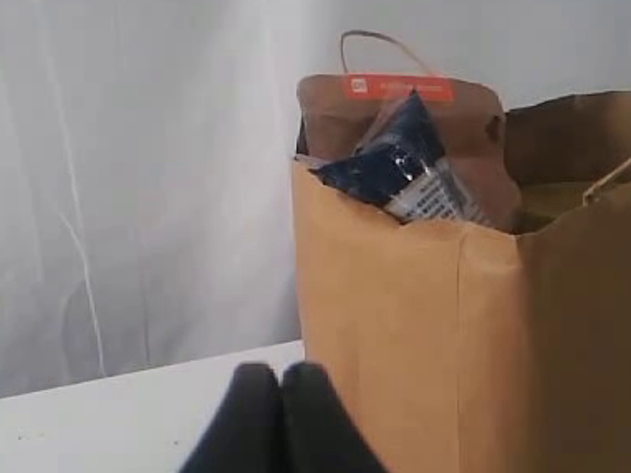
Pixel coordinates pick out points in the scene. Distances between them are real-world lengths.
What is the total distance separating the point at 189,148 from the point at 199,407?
0.803 feet

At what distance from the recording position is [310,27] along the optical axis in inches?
30.15

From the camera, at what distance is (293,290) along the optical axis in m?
0.845

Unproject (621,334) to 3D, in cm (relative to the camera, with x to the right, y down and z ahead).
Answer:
(11.3, 3.6, 31.3)

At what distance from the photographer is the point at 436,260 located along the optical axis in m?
0.316

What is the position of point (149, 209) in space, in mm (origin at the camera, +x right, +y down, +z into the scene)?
(-158, -26, 771)

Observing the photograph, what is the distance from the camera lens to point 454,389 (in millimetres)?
331

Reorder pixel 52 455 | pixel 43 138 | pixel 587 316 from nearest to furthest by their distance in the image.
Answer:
pixel 587 316, pixel 52 455, pixel 43 138

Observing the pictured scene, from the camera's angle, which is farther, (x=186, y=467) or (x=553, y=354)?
(x=553, y=354)

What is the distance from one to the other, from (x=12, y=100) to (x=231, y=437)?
67.3 cm

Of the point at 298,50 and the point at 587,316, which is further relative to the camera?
the point at 298,50

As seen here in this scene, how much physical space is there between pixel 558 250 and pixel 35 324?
23.71 inches

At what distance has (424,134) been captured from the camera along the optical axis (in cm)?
39.1

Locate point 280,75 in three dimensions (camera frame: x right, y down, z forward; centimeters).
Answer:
(-3.3, -15.4, 77.1)

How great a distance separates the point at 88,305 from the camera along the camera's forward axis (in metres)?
0.779

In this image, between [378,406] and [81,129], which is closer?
[378,406]

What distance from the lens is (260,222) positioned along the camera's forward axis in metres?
0.811

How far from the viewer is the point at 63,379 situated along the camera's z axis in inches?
31.24

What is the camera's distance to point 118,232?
0.767m

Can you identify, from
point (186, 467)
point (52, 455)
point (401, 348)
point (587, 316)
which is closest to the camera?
point (186, 467)

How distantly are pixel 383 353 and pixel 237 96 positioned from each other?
459 millimetres

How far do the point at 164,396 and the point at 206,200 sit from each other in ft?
0.645

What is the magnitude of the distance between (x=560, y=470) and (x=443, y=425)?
0.156 feet
